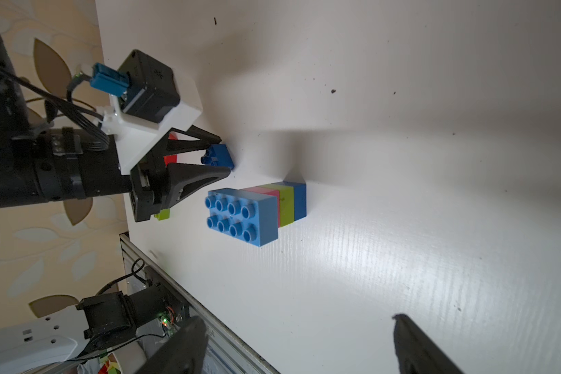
> Lateral offset direction of the light-blue studded plastic brick located at column 241, row 210 relative to the TCP: left or right? Answer in a sentence.
I'm going with left.
> Would the light-blue studded plastic brick located at column 241, row 210 remain out ahead of the end effector after it moves 17 cm forward? (yes/no)
No.
